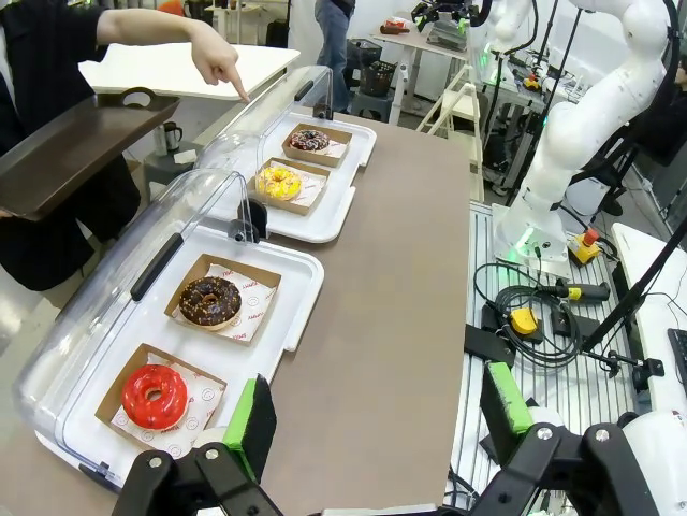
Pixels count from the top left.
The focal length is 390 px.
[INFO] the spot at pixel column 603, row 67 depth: 206.5 centimeters.
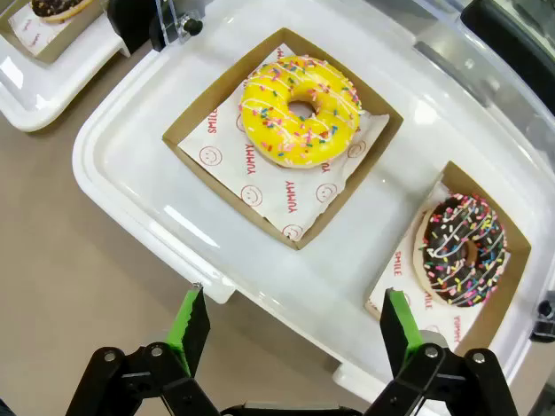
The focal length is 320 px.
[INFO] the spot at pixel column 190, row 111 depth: 23.2 centimeters.
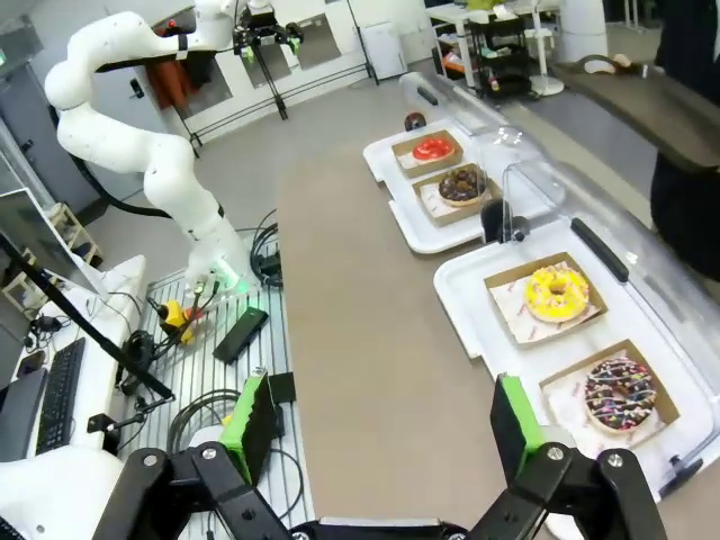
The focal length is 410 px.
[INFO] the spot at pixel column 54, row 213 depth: 257.2 centimeters.
